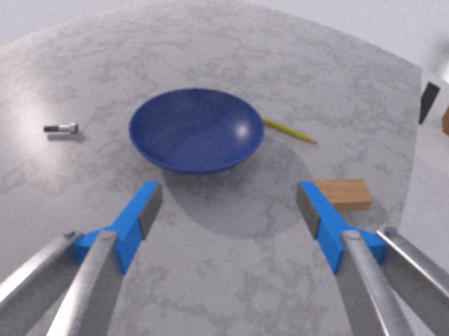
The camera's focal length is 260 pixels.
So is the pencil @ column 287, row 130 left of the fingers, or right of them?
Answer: right
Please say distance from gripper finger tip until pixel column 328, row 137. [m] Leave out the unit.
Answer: 0.280
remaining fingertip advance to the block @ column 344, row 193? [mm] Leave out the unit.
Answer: 125
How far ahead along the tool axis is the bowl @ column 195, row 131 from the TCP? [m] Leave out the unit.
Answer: 0.217
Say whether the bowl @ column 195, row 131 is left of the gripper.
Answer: yes
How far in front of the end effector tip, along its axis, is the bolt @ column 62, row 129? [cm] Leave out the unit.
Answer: 19.1
